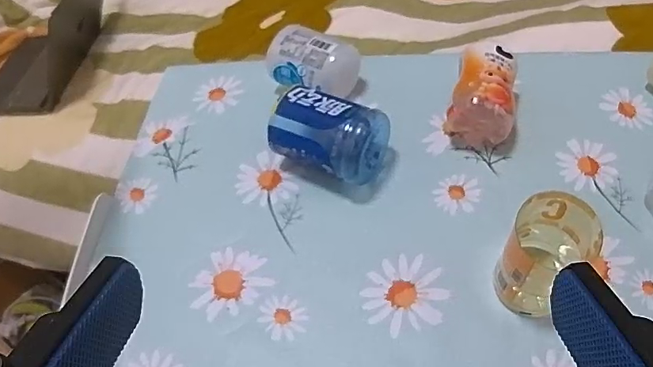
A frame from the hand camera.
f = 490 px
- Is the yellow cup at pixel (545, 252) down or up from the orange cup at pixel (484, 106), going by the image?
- Down
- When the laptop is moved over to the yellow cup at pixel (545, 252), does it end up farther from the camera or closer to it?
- Closer
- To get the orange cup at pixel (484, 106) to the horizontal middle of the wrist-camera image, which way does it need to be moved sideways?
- Left
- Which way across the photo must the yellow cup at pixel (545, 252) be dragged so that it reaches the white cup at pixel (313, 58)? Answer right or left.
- Left
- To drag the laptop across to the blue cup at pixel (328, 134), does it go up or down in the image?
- Down
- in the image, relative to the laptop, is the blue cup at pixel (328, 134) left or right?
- Right
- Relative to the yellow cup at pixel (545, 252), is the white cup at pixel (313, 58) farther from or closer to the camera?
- Farther
